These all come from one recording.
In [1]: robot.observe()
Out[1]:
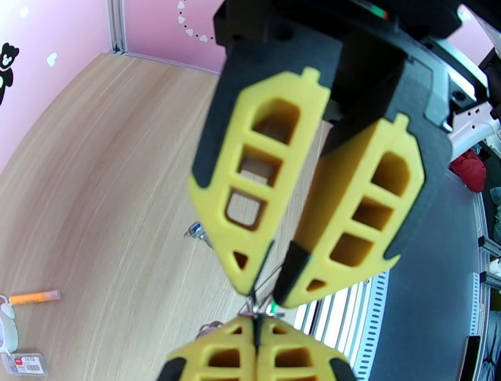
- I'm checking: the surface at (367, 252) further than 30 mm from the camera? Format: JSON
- {"value": true}
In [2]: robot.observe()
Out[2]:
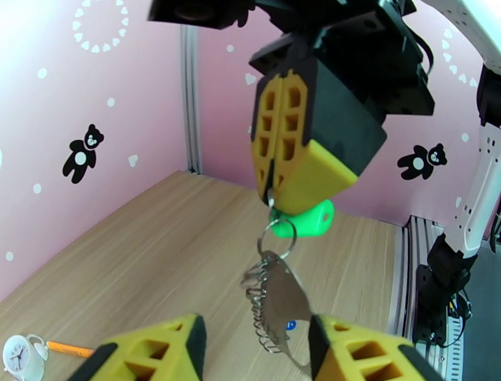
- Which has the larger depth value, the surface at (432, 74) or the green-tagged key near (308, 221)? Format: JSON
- {"value": "surface at (432, 74)"}
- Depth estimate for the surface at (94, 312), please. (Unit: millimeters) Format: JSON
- {"value_mm": 364}
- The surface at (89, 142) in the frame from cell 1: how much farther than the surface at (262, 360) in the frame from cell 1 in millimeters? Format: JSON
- {"value_mm": 380}
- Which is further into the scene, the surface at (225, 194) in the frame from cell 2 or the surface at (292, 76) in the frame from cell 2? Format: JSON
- {"value": "surface at (225, 194) in the frame from cell 2"}
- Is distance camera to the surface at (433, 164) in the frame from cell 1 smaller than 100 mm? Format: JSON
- {"value": true}
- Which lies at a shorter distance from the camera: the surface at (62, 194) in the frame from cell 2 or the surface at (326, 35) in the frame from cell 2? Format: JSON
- {"value": "surface at (326, 35) in the frame from cell 2"}
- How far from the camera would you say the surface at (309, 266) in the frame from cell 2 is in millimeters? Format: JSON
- {"value_mm": 491}
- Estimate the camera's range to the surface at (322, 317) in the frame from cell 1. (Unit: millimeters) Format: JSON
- {"value_mm": 387}
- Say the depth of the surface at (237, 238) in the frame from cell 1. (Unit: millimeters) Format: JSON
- {"value_mm": 76}
